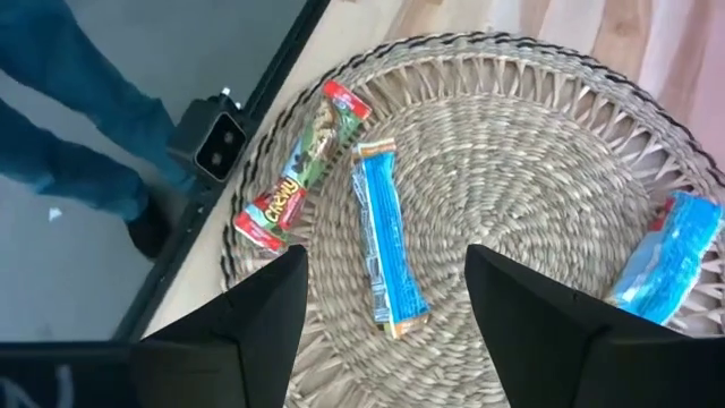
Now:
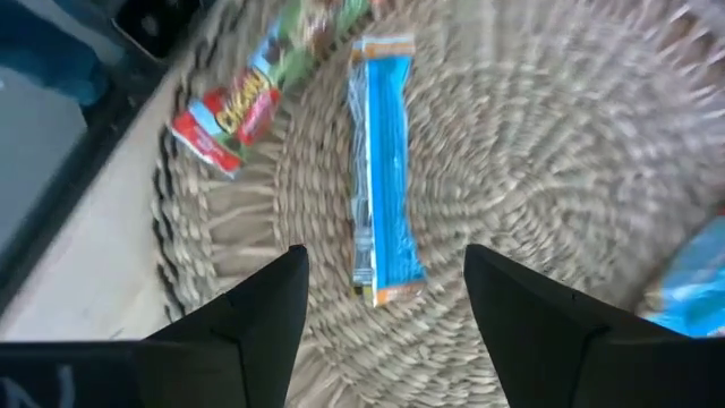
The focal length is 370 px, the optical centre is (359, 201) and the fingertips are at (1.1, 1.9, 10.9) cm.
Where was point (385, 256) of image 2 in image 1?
[395, 296]
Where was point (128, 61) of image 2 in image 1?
[199, 184]
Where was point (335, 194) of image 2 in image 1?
[354, 257]
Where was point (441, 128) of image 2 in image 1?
[425, 198]
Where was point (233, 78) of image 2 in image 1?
[273, 186]
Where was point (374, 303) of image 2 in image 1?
[393, 336]
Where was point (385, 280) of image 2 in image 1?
[399, 315]
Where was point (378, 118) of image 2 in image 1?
[376, 197]
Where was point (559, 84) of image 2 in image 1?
[506, 154]
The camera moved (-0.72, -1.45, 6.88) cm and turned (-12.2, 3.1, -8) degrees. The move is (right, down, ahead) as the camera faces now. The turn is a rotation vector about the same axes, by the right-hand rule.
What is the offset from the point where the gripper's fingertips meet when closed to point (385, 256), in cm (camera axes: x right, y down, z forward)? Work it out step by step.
In image 1: (395, 296)
Lens distortion: small
With the camera's turn undone = (395, 296) rotated by (12.2, -3.1, 8) degrees = (366, 218)
Disparity in y = 218 - 256 = -38 px
Pixels from centre = 218 - 201 = 17 px
Depth = (focal length × move down - pixels from centre × move ahead) / disparity = (370 × (-1.45) - 17 × 6.88) / (-38) = (-536.5 - 116.96) / (-38) = -653.46 / (-38) = 17.2 cm
Right of the camera = (x - centre x) × depth / focal length = (385 - 359) × 17.2 / 370 = 1.2 cm
Down from the camera = (y - centre y) × depth / focal length = (256 - 201) × 17.2 / 370 = 2.6 cm
Offset = (right, down, depth) - fingertips = (1.2, 2.6, 17.2) - (1.1, 1.9, 10.9) = (0.1, 0.7, 6.3) cm
If I closed now, would that point be between the fingertips? no
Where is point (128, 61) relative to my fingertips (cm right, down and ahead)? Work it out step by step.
In image 1: (199, 184)
Lens distortion: small
With the camera's turn undone = (199, 184) rotated by (12.2, -3.1, 8) degrees = (177, 76)
Disparity in x = 177 - 128 = 49 px
Pixels from centre = 177 - 359 = -182 px
Depth = (focal length × move right - pixels from centre × move ahead) / disparity = (370 × (-0.72) - (-182) × 6.88) / 49 = (-266.4 - (-1252.16)) / 49 = 985.76 / 49 = 20.1 cm
Right of the camera ≈ -12.7 cm
Down from the camera ≈ -7.7 cm
Offset = (right, down, depth) - fingertips = (-12.7, -7.7, 20.1) - (1.1, 1.9, 10.9) = (-13.8, -9.6, 9.2) cm
If I closed now, would that point be between the fingertips? no
